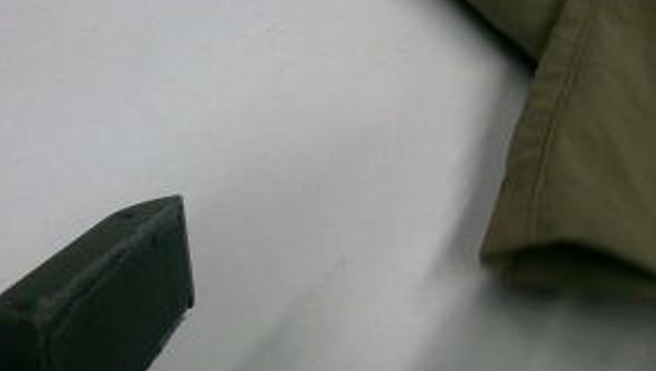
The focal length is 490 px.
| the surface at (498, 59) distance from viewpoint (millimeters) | 193 |
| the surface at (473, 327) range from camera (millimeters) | 129 |
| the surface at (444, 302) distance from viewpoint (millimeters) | 132 |
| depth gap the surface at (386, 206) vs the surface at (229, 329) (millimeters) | 24 |
